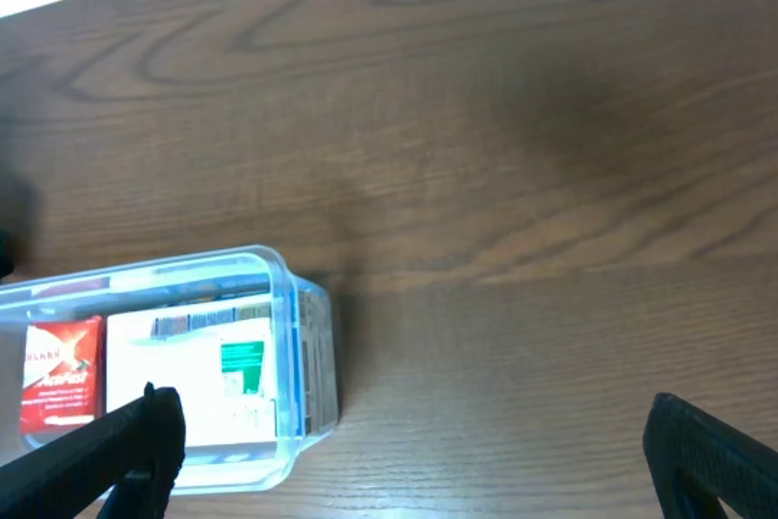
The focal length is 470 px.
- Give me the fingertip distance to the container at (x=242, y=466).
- Around 0.237 m, I'd say.
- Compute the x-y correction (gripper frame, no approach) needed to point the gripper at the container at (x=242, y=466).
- It's 0.106 m to the left and 0.164 m down in the gripper's frame.
